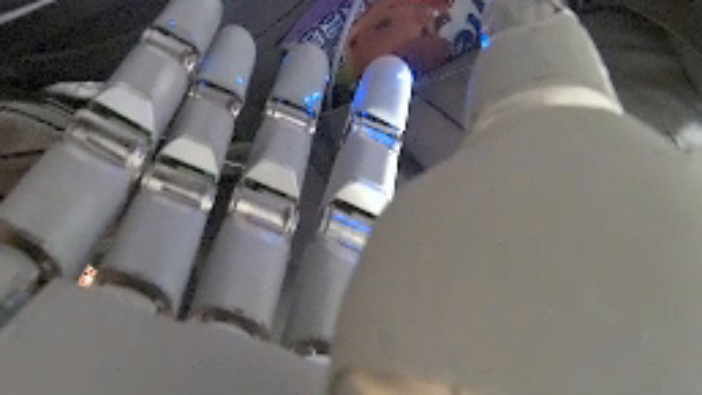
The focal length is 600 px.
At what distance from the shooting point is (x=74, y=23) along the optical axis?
0.614 ft

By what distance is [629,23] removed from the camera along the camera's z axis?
0.973 feet

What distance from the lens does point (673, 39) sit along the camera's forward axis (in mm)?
279

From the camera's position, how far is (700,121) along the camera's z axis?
26.3 cm

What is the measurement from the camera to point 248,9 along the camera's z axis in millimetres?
231

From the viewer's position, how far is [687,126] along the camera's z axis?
0.855ft

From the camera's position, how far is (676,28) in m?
0.280
